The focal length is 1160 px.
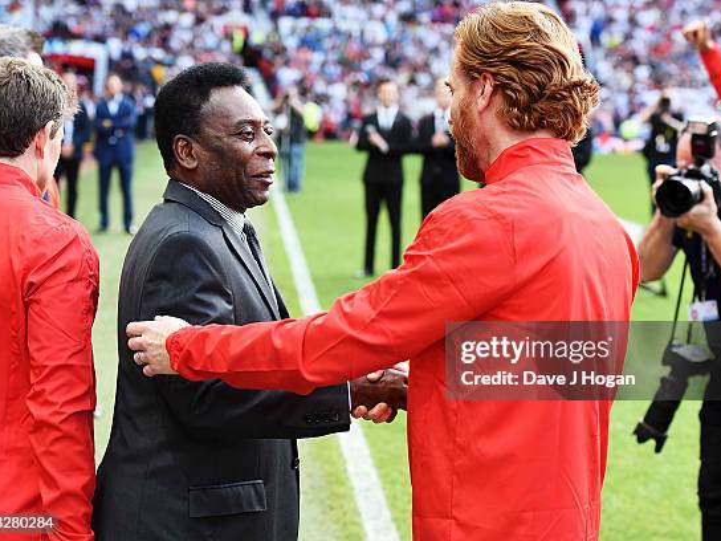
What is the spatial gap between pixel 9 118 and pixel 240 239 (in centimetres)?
72

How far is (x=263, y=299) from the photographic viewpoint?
10.2 ft

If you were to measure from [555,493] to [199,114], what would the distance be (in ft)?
4.46

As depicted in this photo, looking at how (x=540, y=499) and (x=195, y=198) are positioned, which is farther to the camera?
(x=195, y=198)

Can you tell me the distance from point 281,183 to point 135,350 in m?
22.0

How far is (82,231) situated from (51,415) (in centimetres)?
53

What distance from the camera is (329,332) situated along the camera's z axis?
2.59 metres

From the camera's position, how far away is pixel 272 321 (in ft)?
9.69

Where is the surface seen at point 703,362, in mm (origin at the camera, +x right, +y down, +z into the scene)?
(1406, 378, 4732)

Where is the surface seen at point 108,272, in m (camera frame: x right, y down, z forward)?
(-2.82, 0.02, 12.93)

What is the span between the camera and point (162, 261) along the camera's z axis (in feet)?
9.41

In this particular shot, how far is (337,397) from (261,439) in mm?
252

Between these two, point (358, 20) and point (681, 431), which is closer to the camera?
point (681, 431)

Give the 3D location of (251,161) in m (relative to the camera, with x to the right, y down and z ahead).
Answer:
(-0.29, -0.29, 3.12)

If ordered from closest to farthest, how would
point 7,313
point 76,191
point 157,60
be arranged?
point 7,313 < point 76,191 < point 157,60

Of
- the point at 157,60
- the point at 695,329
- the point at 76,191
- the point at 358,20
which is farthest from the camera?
the point at 358,20

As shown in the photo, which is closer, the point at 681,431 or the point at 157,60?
the point at 681,431

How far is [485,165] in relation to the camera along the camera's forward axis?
2.76 metres

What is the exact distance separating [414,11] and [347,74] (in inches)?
296

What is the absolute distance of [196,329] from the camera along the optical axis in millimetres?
2701

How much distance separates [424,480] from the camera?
2639mm

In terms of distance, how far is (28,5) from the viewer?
3764cm

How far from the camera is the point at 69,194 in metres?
16.9
